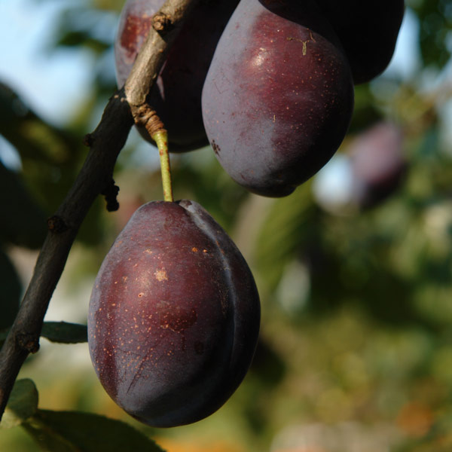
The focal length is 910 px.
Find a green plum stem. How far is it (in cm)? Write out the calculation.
Location: (164, 163)
Edges: (160, 129), (169, 201)
Span in the image = sqrt((169 - 160)**2 + (201 - 129)**2) = 73 px
Real span ~ 1.6 cm
Depth = focal length * real span / span in the image = 910 * 1.6 / 73 = 19.9 cm
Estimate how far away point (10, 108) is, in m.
0.300
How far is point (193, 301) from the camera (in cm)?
18.7
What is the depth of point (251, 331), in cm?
19.5
